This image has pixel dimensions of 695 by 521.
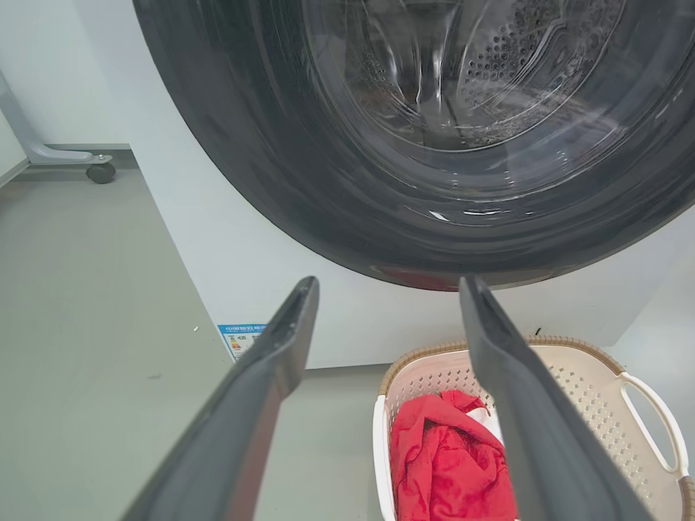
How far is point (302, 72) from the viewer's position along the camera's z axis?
27.7 cm

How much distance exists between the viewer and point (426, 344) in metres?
0.497

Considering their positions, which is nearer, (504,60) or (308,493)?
(504,60)

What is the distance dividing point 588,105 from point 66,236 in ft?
3.362

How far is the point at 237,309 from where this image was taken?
0.452m

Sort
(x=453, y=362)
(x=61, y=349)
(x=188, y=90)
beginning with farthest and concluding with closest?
(x=61, y=349), (x=453, y=362), (x=188, y=90)

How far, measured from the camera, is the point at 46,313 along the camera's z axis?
677mm

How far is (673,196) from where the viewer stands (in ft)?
0.963

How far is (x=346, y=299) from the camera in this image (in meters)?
0.435

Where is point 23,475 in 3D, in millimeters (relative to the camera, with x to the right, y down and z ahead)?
(-427, 282, 467)

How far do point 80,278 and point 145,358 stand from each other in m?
0.281

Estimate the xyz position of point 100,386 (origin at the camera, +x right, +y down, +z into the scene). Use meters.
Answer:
(-0.379, 0.195, 0.562)

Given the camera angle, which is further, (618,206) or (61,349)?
(61,349)

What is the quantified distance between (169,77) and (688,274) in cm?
98.8

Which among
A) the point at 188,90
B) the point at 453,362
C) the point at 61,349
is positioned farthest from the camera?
the point at 61,349

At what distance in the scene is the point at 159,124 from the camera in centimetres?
29.9

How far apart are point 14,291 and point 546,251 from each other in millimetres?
932

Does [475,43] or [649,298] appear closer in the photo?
[475,43]

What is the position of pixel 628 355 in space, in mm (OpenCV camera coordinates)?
(482, 164, 540)

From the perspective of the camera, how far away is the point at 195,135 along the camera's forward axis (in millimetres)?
286

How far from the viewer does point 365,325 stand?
0.470m

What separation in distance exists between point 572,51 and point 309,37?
230mm

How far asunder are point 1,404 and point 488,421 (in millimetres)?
707
